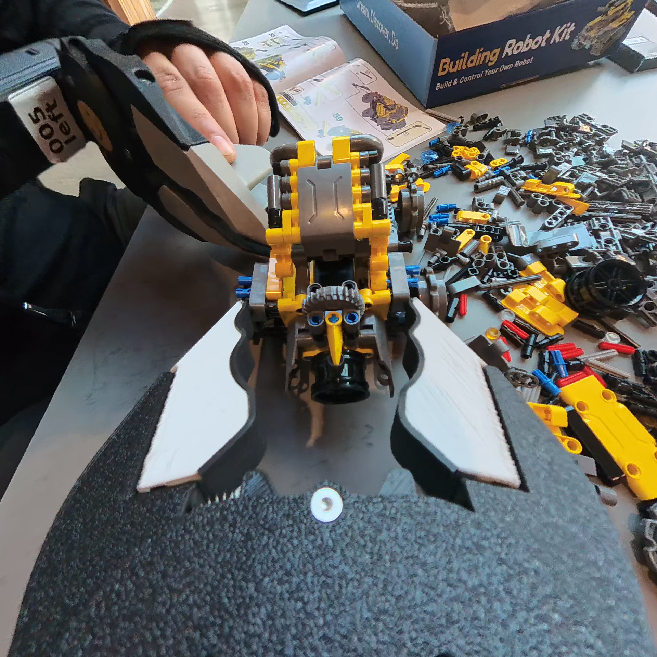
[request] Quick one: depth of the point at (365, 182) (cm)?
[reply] 13.5cm.
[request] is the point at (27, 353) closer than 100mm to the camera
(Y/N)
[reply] N.
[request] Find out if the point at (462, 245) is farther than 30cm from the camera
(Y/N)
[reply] N.
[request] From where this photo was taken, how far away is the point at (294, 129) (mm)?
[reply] 297mm.
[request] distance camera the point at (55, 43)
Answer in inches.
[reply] 6.3in.
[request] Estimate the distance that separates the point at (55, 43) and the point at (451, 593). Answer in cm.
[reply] 29.5cm.
